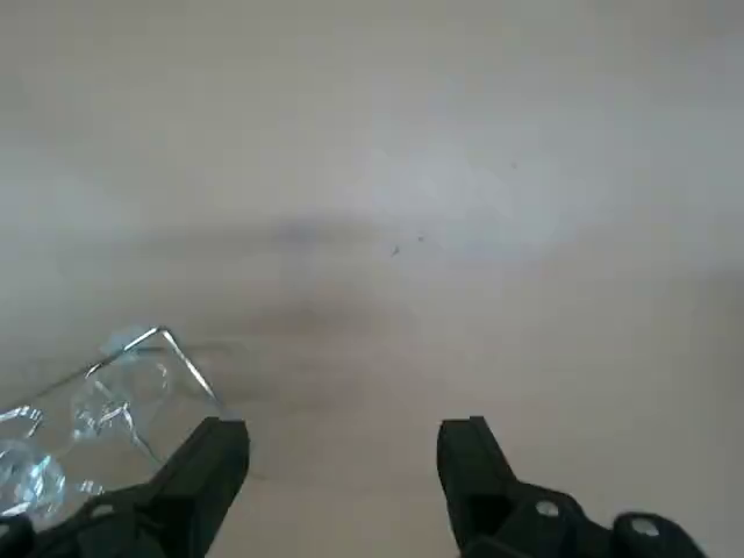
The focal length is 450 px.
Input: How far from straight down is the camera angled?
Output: 9 deg
